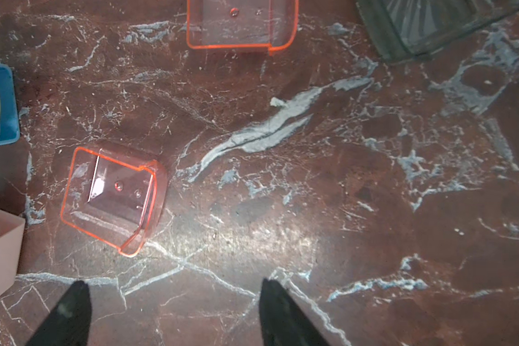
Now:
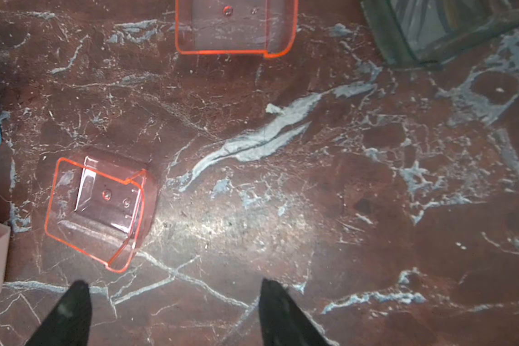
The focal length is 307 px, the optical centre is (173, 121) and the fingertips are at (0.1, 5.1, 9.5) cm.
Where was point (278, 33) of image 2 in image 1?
[280, 31]
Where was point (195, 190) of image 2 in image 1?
[203, 181]
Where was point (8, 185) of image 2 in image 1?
[24, 177]
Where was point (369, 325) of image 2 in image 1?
[373, 313]
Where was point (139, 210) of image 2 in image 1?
[150, 200]
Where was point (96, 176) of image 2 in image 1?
[108, 169]
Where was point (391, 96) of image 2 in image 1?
[387, 89]
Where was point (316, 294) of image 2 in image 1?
[321, 281]
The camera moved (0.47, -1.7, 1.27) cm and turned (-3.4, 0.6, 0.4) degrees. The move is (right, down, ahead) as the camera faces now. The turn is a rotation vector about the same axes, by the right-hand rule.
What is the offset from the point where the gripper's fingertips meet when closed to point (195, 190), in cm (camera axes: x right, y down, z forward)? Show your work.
Same point in image 1: (203, 181)
Lens distortion: small
Without the rotation = (203, 181) rotated by (3.4, -0.6, -0.4) degrees = (200, 162)
Shift in y = 162 - 190 = -28 px
Pixels from centre = 162 - 121 = 41 px
Depth = (focal length * move down - pixels from centre * move ahead) / shift = (307 * (-1.7) - 41 * 1.27) / (-28) = (-521.9 - 52.07) / (-28) = -573.97 / (-28) = 20.5 cm
Right of the camera: about 1.5 cm
Down from the camera: about 4.3 cm
From the fingertips = (right, down, depth) - fingertips = (1.5, 4.3, 20.5) - (0.1, 5.1, 9.5) = (1.4, -0.8, 11.0) cm
Would the fingertips close on that exact spot? no
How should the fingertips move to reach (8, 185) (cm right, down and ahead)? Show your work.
Same point in image 1: (24, 177)
Lens distortion: small
Without the rotation = (24, 177) rotated by (3.4, -0.6, -0.4) degrees = (22, 160)
Shift in y = 160 - 185 = -25 px
Pixels from centre = 160 - 121 = 39 px
Depth = (focal length * move down - pixels from centre * move ahead) / shift = (307 * (-1.7) - 39 * 1.27) / (-25) = (-521.9 - 49.53) / (-25) = -571.43 / (-25) = 22.9 cm
Right of the camera: about -12.3 cm
Down from the camera: about 4.4 cm
From the fingertips = (right, down, depth) - fingertips = (-12.3, 4.4, 22.9) - (0.1, 5.1, 9.5) = (-12.4, -0.7, 13.4) cm
Would the fingertips close on that exact spot? no
